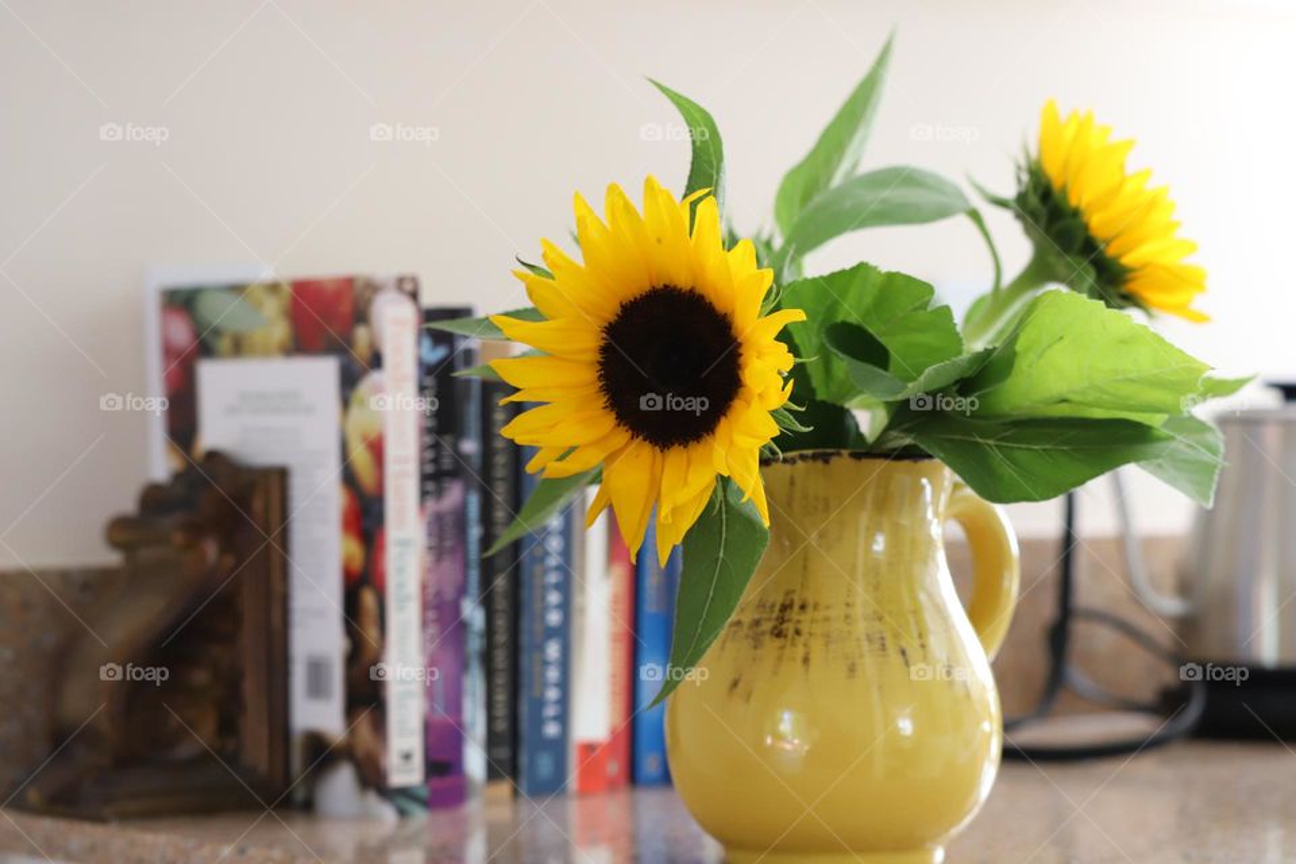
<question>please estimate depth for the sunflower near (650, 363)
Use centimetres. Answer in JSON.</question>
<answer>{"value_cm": 81.3}</answer>
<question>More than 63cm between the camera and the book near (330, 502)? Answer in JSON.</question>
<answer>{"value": true}</answer>
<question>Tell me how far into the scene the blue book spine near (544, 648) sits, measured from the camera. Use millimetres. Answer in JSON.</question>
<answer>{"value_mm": 1068}</answer>
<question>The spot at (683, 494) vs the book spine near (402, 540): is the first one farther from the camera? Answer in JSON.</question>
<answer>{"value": false}</answer>
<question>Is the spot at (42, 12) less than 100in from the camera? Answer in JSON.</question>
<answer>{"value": true}</answer>
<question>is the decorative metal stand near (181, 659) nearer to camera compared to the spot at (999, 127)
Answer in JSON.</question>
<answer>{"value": true}</answer>
